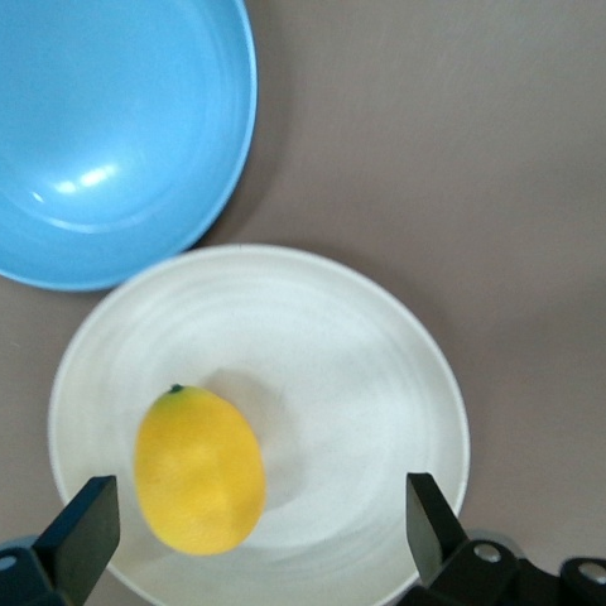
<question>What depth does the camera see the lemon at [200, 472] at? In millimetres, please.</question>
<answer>218 millimetres.</answer>
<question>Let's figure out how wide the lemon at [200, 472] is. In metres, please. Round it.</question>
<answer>0.06 metres.</answer>
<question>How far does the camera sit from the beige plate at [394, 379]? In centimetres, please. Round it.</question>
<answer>25 centimetres.</answer>
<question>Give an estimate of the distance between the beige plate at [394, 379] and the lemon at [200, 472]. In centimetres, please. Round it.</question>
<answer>10 centimetres.</answer>
